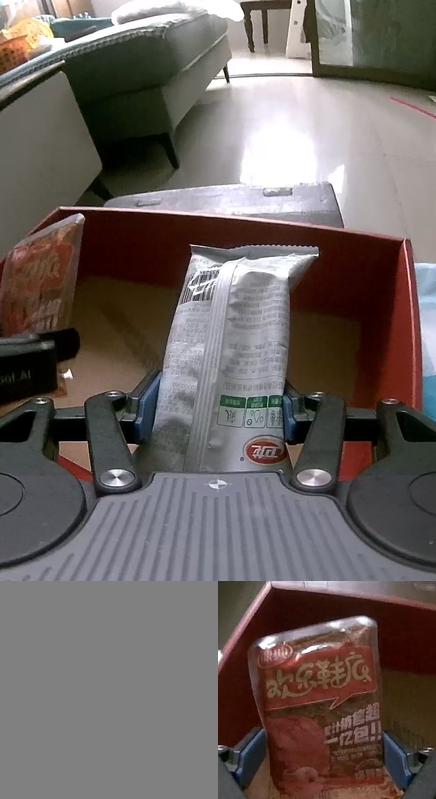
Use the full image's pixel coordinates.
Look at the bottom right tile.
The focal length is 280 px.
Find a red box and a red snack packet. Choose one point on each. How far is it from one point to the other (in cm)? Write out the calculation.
Red box: at (396, 619), depth: about 22.0 cm
Red snack packet: at (321, 705), depth: about 14.7 cm
Difference in the image plane: about 8.6 cm
Depth difference = 22.0 - 14.7 = 7.3 cm
Straight-line distance = sqrt(difference in the image plane^2 + depth difference^2) = sqrt(8.6^2 + 7.3^2) = 11.3 cm
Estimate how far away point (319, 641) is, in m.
0.161
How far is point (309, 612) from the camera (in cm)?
22.8
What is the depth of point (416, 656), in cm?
23.7
